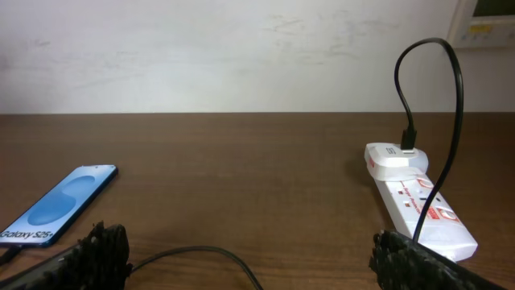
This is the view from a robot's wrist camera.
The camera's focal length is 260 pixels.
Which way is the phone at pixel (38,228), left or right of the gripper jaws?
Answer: left
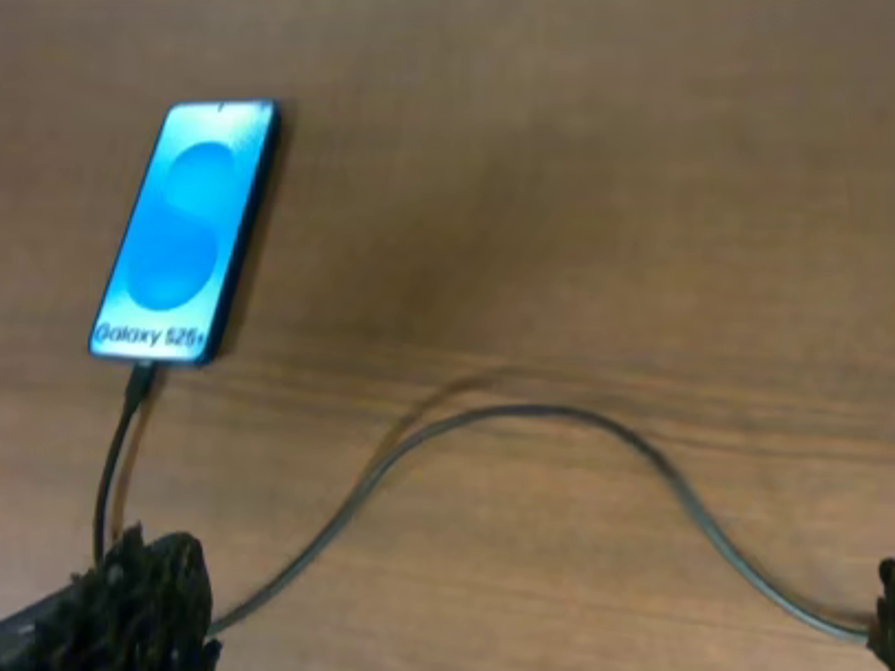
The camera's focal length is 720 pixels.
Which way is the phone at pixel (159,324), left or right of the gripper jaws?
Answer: left
